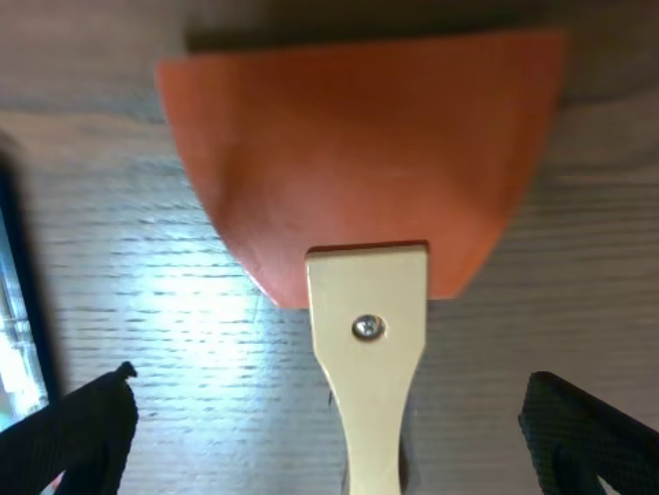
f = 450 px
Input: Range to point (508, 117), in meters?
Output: Approx. 0.106 meters
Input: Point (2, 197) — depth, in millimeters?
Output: Approx. 130 millimeters
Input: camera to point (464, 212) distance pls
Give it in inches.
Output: Approx. 4.5 inches
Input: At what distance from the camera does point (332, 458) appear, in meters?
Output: Approx. 0.170 meters
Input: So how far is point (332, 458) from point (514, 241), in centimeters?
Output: Approx. 10.4 centimeters
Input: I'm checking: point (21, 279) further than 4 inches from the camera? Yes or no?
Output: Yes
